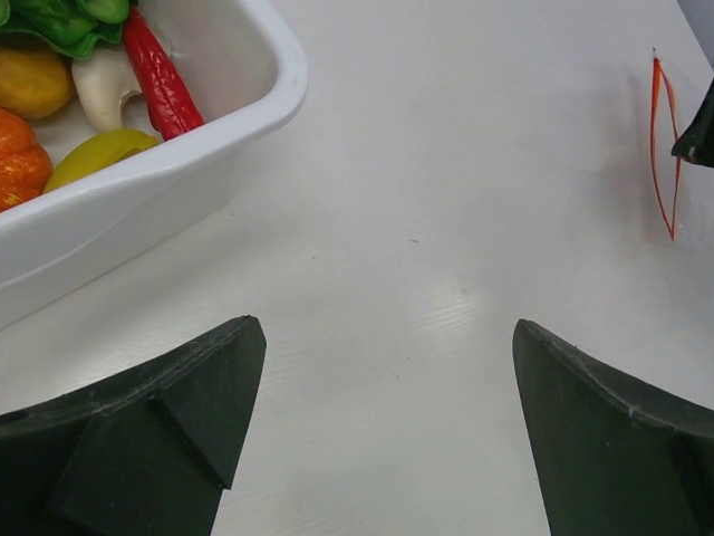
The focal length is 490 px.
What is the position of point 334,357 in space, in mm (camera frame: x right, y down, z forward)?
(-16, 67, 365)

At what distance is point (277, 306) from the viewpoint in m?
0.366

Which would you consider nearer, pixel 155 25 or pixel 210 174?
pixel 210 174

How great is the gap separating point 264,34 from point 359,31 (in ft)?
0.830

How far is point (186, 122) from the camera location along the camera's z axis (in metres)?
0.341

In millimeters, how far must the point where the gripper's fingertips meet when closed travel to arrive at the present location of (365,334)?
232

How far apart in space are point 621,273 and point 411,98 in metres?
0.284

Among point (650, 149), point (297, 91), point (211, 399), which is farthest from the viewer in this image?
point (650, 149)

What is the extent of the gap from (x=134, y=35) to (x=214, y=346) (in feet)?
1.017

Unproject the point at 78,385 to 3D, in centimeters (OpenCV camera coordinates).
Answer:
(-17.0, 7.3, 31.2)

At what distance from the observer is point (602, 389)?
0.275 ft

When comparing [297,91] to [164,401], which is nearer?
[164,401]

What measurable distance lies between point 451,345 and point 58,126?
1.089 ft

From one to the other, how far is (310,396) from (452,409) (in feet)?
0.375

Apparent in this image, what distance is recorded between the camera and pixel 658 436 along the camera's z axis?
60 millimetres

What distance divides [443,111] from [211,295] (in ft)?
0.957

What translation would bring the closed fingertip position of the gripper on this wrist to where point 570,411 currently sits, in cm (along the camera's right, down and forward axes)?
(3.3, 1.0, -5.7)

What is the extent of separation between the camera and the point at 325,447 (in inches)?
13.41

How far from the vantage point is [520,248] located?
0.454 metres

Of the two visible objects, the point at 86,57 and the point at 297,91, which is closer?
the point at 297,91

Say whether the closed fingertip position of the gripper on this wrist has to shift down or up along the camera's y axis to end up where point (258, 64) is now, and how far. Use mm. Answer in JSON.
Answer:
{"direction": "up", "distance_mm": 133}

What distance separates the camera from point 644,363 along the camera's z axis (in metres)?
0.454

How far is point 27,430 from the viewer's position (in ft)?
0.220

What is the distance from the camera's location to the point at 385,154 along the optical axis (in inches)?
17.46

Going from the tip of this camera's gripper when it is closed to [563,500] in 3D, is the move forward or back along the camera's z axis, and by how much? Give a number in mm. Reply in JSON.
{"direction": "back", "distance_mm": 52}

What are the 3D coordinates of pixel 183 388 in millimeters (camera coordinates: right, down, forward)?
(-35, 24, 101)

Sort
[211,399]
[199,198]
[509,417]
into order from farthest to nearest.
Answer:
1. [509,417]
2. [199,198]
3. [211,399]
